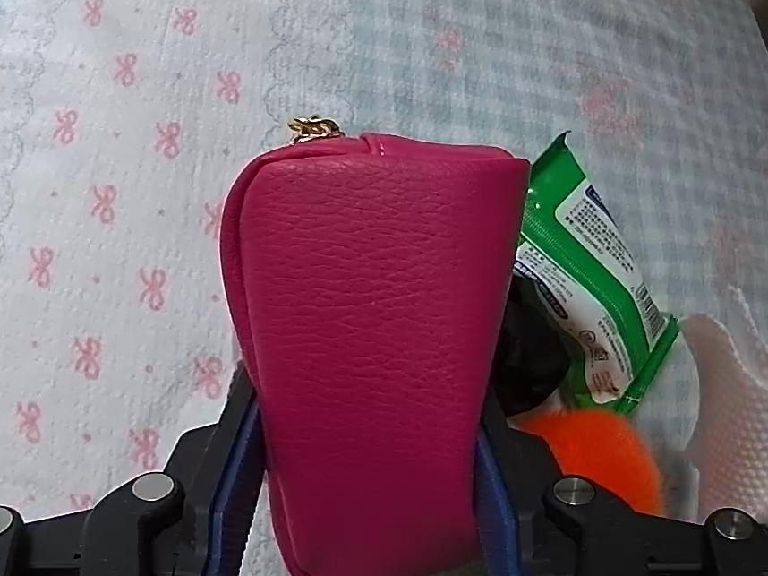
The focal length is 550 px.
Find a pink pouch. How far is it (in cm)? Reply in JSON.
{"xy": [367, 258], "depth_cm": 9.8}
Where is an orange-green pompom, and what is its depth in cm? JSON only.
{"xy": [596, 443], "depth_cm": 16.7}
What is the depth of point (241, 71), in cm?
23.3
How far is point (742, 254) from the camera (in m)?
0.276
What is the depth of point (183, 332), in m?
0.200
